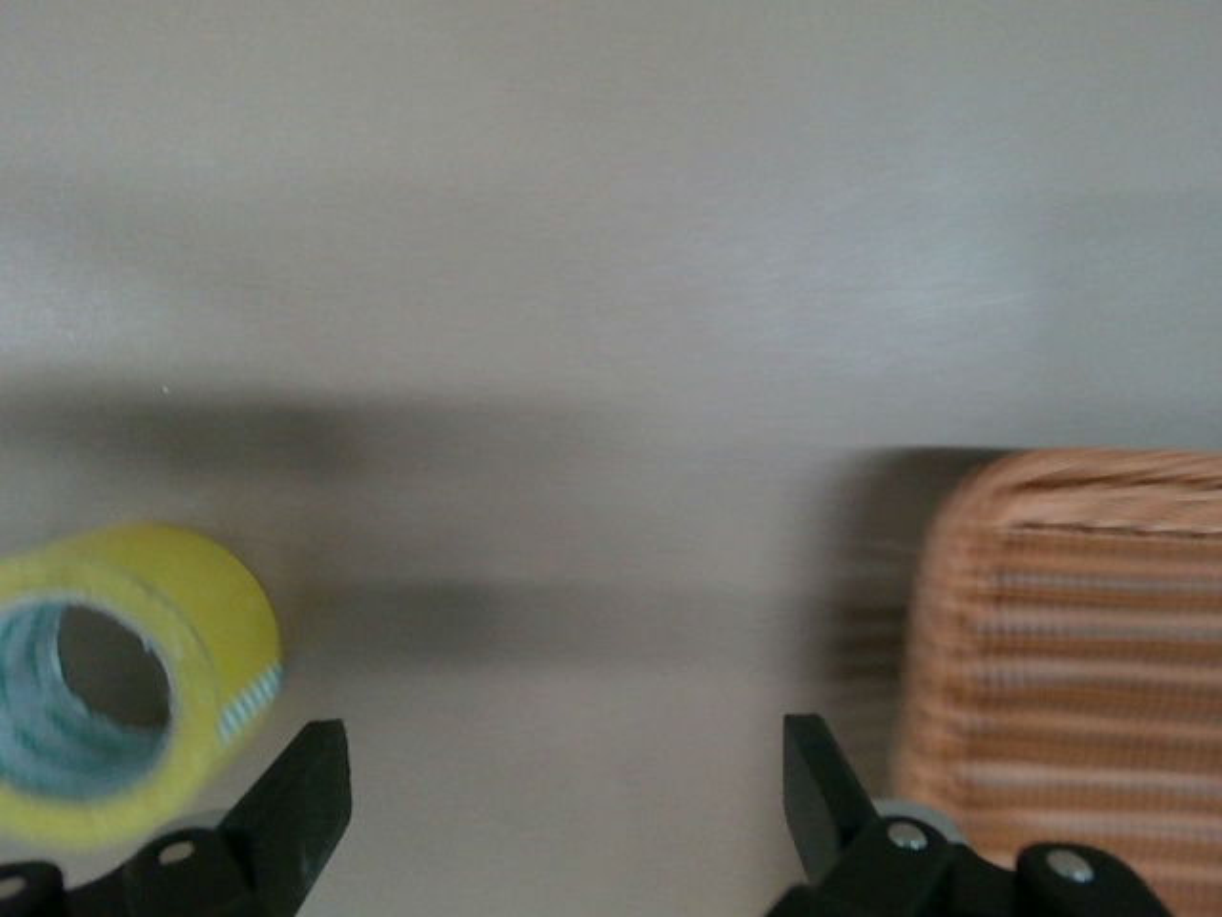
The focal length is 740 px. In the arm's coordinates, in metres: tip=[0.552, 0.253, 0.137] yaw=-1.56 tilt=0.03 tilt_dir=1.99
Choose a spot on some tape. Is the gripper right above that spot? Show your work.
Tape: pixel (86, 782)
Spot straight below the gripper: (592, 578)
Offset right in the image ≈ -0.176 m
Offset up in the image ≈ -0.061 m
Image right, in the arm's axes = (cos(yaw), sin(yaw)) = (cos(-1.56), sin(-1.56)) = (0.011, -1.000)
Image up, in the arm's axes = (-sin(yaw), cos(yaw)) = (1.000, 0.011)
Move = offset right × image right + offset up × image up = -0.176 × (0.011, -1.000) + (-0.061) × (1.000, 0.011) = (-0.063, 0.175) m
Target = tip + move = (0.552, 0.253) + (-0.063, 0.175) = (0.489, 0.428) m
Distance to move = √((-0.063)² + 0.175²) = 0.186 m
Lined up (within 0.02 m)? 0.186 ≥ 0.02, so no
